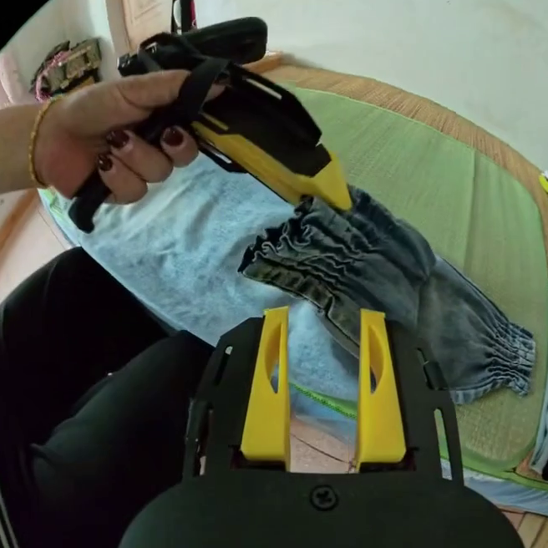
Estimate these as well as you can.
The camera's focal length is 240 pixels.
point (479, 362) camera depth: 24 cm.
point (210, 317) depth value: 33 cm.
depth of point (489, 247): 37 cm.
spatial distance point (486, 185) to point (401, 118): 36 cm.
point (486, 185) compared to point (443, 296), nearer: Point (443, 296).
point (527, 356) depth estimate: 22 cm.
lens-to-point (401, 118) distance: 64 cm.
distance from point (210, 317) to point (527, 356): 52 cm.
